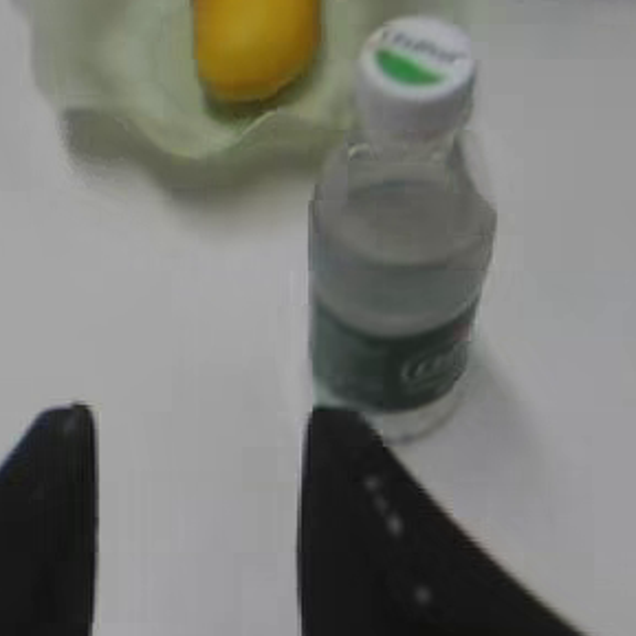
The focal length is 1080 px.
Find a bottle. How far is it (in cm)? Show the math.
Location: (403, 214)
Endpoints: (311, 228), (494, 228)
Apparent size = 494 - 311 = 183 px
Physical size ≈ 5.5 cm
Distance = focal length * physical size / apparent size = 1080 * 5.5 / 183 = 32.5 cm
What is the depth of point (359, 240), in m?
0.33
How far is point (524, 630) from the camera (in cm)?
7.6
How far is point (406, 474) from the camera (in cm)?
9.9
